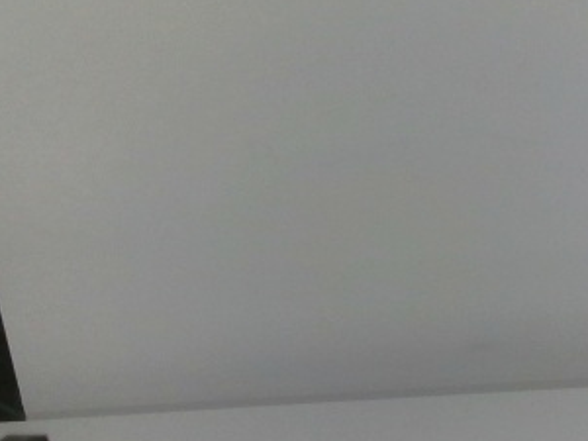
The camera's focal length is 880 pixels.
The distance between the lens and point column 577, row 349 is 0.623 m.
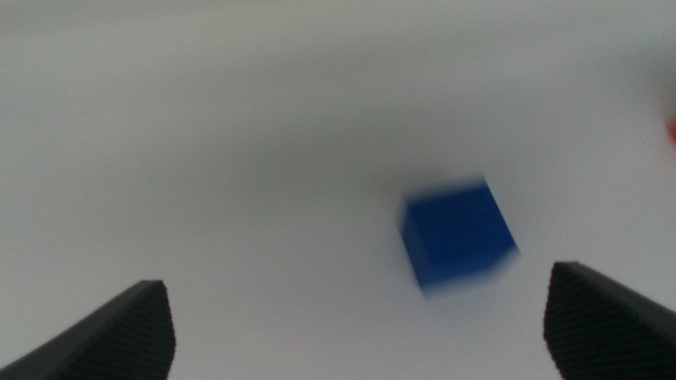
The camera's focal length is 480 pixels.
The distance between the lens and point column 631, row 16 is 0.392 m.
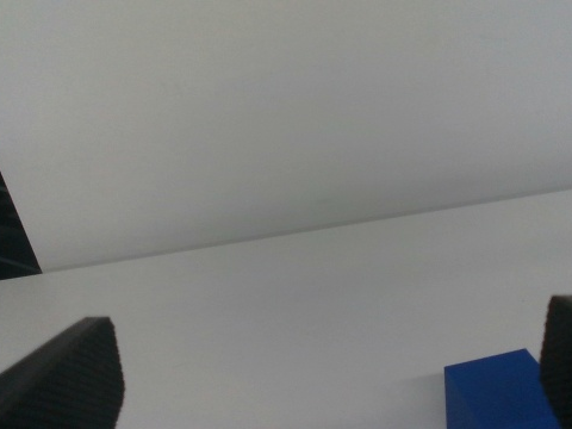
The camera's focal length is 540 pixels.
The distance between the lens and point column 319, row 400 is 0.365 m.
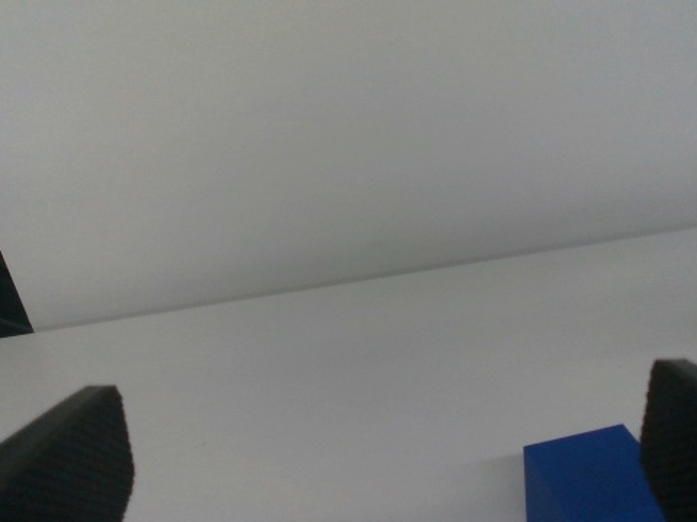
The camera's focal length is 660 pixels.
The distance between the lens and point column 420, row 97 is 0.574 m.
